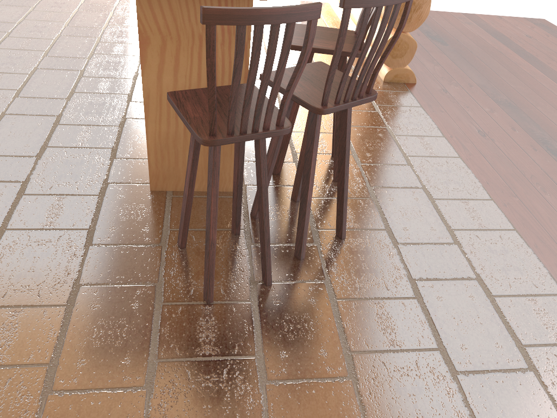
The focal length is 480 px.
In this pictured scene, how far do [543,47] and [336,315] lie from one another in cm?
539

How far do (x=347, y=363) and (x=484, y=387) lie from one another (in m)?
0.58

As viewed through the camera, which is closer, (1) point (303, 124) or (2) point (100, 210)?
(2) point (100, 210)

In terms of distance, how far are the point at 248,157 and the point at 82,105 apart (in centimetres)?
137

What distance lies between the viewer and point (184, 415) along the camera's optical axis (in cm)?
179

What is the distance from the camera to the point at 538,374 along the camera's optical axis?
2.10 m

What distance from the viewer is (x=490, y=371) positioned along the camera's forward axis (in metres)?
2.09

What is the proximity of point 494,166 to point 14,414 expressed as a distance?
3.24m

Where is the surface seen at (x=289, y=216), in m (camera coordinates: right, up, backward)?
(0.06, -0.04, -2.80)

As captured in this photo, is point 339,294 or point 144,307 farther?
point 339,294

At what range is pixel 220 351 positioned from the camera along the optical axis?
2028mm

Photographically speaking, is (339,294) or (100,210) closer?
(339,294)

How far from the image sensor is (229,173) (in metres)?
2.85

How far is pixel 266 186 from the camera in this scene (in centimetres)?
206

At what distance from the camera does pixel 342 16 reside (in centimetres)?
173

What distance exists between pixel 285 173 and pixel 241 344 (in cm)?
137

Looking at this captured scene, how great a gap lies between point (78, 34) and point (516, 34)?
17.5ft

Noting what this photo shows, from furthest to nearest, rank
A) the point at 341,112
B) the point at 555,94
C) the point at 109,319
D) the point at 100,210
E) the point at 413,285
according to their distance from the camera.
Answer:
the point at 555,94
the point at 100,210
the point at 413,285
the point at 341,112
the point at 109,319

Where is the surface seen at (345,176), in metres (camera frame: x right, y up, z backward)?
(0.34, 0.16, -2.45)

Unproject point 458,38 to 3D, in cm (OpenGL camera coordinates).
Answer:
(220, 207, -587)

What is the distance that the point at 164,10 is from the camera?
2.24 m

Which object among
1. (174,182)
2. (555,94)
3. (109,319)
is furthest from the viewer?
(555,94)

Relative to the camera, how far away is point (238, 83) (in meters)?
1.60
